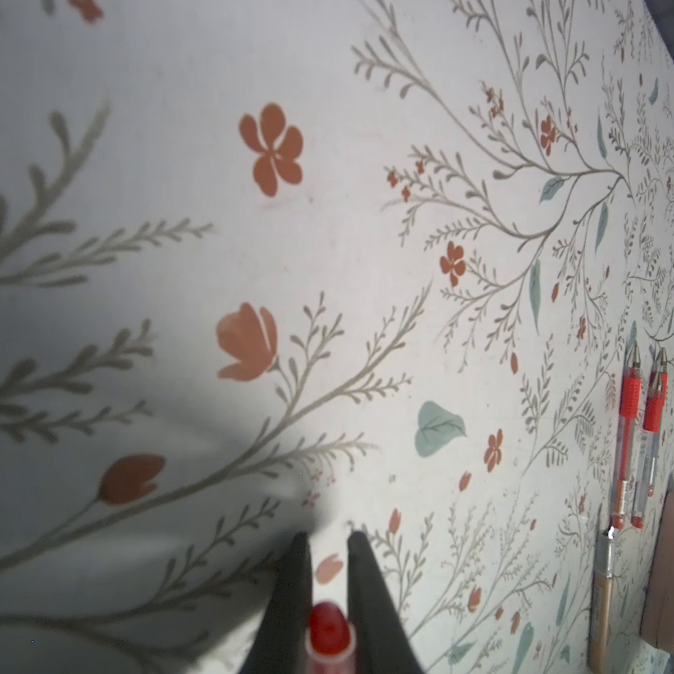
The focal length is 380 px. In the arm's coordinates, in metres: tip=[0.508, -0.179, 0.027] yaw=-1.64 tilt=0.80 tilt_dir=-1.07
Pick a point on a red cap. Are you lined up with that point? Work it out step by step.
Red cap: pixel (330, 631)
Going straight down, the gripper lands at: (313, 541)
Offset right in the picture ≈ -0.012 m (as if seen from straight overhead; perspective puts the point's pixel right of the landing spot)
Offset up in the picture ≈ -0.004 m
Picture right, in the arm's axes = (cos(yaw), sin(yaw)) = (cos(-1.64), sin(-1.64)) = (-0.069, -0.998)
Picture up, in the arm's axes = (-sin(yaw), cos(yaw)) = (0.998, -0.069)
Move = offset right * picture right + offset up * picture up = -0.012 * (-0.069, -0.998) + (-0.004) * (0.998, -0.069) = (-0.003, 0.012) m
New position = tip + move = (0.508, -0.179) + (-0.003, 0.012) = (0.505, -0.167) m
Length of the move = sqrt((-0.003)^2 + 0.012^2) = 0.012 m
Lined up (within 0.02 m)? 0.012 < 0.02, so yes
